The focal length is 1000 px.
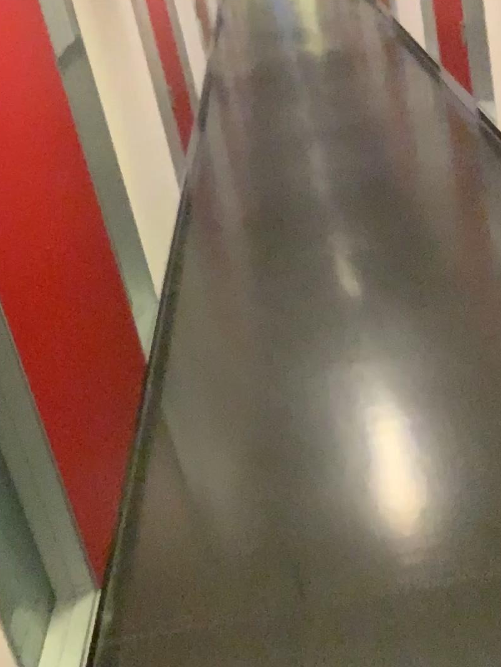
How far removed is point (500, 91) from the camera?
407 cm

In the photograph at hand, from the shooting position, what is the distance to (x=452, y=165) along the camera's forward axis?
4.49m

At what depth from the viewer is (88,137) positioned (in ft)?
10.2

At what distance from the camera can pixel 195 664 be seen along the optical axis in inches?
79.5

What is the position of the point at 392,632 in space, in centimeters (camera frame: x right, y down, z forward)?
(28, 58, 197)

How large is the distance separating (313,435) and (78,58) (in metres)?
1.41

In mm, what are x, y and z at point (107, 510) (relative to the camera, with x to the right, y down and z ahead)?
(-339, 420, 2392)

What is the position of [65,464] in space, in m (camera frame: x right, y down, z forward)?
(-0.40, 0.28, 2.18)

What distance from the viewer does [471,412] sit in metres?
2.61

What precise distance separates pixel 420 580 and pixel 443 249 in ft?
5.81

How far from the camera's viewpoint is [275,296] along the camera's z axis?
354cm

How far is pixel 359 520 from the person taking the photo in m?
2.31

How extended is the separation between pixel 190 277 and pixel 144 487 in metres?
1.39

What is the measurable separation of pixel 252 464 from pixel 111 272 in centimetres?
77

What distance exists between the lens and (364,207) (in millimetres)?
4190

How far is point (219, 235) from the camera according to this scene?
423 cm
